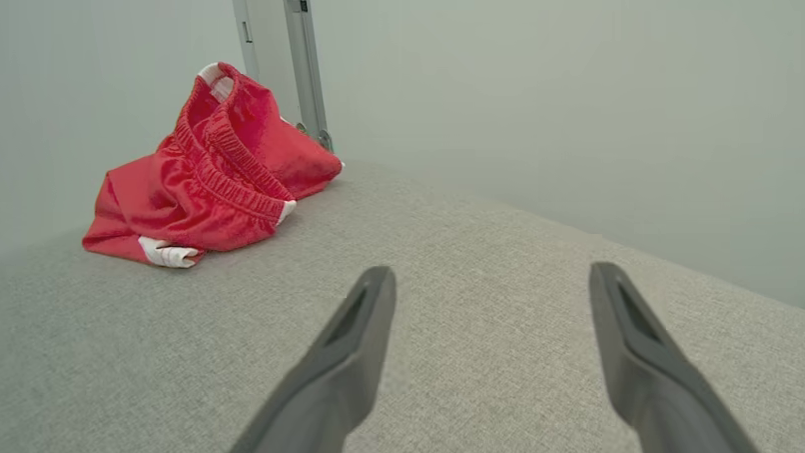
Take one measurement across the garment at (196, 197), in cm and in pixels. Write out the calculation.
True size ≈ 17.0 cm
Edge pixels: (134, 260), (278, 114)
Apparent size = √((278 - 134)² + (260 - 114)²) = 205 px
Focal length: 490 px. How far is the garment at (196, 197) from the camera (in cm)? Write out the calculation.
Depth = focal length · true size / apparent size = 490 · 17.0 / 205 = 40.6 cm
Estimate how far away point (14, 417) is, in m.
0.247
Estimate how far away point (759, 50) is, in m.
0.501
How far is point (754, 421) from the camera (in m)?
0.251
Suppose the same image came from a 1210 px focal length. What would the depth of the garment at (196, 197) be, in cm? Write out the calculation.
Depth = focal length · true size / apparent size = 1210 · 17.0 / 205 = 100.3 cm
